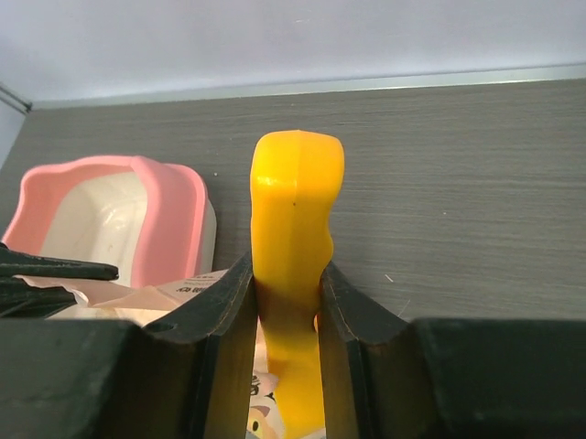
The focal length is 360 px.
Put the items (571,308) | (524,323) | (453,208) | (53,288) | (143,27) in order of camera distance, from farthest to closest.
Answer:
(143,27) → (453,208) → (571,308) → (53,288) → (524,323)

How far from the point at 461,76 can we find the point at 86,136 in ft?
2.273

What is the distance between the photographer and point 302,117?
0.560 metres

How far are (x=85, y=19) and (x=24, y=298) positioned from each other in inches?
21.99

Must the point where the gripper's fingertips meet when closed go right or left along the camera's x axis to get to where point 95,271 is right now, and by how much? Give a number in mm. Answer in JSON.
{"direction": "left", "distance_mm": 112}

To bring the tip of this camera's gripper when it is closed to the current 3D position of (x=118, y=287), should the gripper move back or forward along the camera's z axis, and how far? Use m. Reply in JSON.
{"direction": "forward", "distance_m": 0.050}

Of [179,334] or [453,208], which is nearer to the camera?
[179,334]

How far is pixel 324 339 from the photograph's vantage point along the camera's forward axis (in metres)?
0.108

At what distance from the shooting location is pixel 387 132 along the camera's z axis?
1.648 feet

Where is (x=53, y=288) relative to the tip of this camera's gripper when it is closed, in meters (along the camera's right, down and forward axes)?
(-0.128, 0.020, 0.043)

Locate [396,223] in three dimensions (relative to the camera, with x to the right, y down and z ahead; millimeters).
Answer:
(129, 6, 452)

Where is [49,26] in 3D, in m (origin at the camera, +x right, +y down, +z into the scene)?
(-0.414, -0.326, 0.601)

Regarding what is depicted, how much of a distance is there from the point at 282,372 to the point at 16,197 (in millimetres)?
816

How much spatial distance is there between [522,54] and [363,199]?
285 millimetres

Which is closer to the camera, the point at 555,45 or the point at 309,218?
the point at 309,218

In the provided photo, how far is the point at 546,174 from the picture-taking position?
41.5 centimetres

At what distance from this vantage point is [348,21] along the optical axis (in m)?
0.479

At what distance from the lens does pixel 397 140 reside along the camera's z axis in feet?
1.617

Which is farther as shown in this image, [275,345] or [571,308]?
[571,308]

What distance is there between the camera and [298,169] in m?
0.083

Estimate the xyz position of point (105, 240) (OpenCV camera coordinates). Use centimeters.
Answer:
(-31.6, 3.5, 59.6)

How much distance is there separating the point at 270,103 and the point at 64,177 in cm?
32.6

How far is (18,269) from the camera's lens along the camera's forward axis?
18.5cm

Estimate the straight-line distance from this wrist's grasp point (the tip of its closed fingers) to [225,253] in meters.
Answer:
0.380

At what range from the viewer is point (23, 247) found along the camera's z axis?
19.35 inches

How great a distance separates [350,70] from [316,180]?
53.6 cm

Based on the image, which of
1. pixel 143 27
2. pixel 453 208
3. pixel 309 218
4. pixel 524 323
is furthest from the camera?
pixel 143 27
